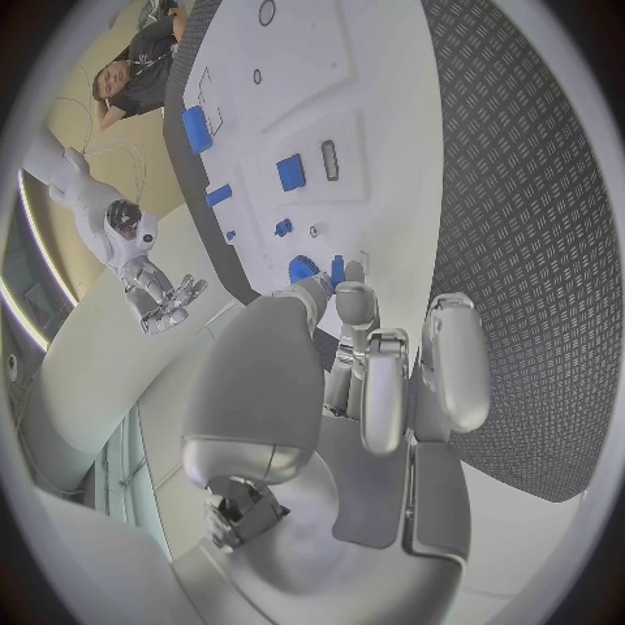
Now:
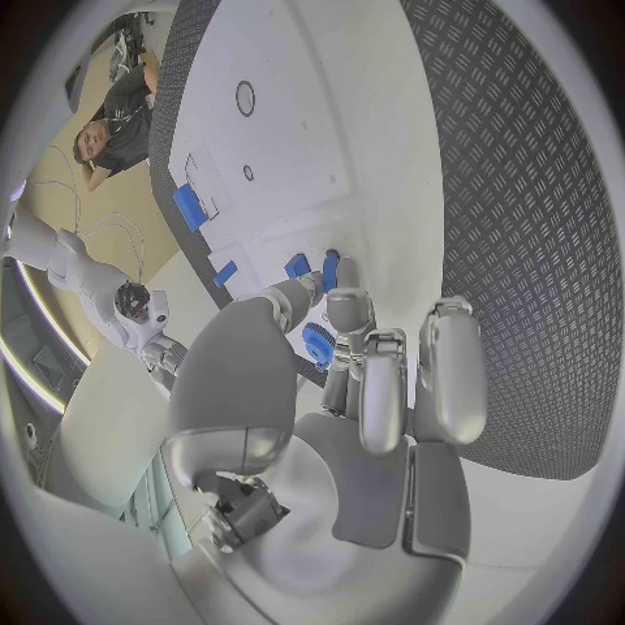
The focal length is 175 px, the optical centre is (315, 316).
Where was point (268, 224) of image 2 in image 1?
[268, 131]
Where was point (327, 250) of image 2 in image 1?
[322, 144]
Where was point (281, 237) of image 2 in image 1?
[279, 143]
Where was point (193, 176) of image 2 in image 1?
[205, 91]
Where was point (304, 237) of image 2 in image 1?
[300, 135]
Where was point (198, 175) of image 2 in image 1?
[210, 87]
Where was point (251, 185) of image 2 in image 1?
[258, 88]
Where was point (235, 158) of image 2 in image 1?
[247, 65]
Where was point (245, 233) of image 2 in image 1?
[245, 149]
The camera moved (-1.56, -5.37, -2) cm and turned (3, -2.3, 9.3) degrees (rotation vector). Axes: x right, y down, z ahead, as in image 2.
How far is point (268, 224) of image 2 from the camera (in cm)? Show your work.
Same point in image 1: (268, 131)
Lens distortion: too large to triangulate
Estimated depth: about 15.7 cm
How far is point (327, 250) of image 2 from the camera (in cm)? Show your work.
Same point in image 1: (322, 144)
Lens distortion: too large to triangulate
Estimated depth: about 12.8 cm
